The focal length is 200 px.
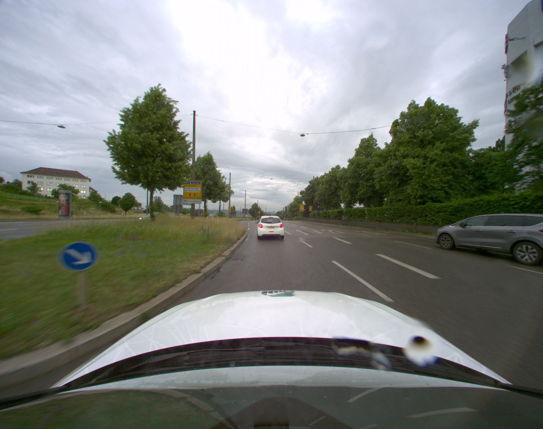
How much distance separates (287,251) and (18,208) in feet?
248

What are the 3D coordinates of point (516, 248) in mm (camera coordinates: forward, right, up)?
(6679, 7945, -1137)

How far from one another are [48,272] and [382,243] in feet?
42.3

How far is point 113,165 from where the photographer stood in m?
13.8

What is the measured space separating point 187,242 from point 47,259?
4182 millimetres

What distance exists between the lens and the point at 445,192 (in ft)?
58.8

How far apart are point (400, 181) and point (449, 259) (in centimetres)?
1636

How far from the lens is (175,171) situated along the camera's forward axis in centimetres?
1384

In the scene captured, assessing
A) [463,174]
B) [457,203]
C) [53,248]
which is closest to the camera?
[53,248]

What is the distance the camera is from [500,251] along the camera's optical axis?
7188mm

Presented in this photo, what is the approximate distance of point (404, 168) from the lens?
19230mm

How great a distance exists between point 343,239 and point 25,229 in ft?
70.8

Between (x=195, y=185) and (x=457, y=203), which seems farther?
(x=195, y=185)

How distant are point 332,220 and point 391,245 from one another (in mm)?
23712

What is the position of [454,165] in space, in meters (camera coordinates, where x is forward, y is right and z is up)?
(18.11, 16.01, 4.19)

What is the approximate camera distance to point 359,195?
92.1ft

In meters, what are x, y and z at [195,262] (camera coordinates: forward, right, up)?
(5.85, -2.29, -1.40)

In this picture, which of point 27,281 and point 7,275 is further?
point 7,275

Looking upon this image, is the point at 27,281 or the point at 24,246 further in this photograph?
the point at 24,246

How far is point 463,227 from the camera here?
28.4 ft

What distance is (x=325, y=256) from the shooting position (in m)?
7.44

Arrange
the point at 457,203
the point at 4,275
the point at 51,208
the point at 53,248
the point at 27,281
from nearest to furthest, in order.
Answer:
the point at 27,281 < the point at 4,275 < the point at 53,248 < the point at 457,203 < the point at 51,208

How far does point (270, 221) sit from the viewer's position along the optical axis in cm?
1194
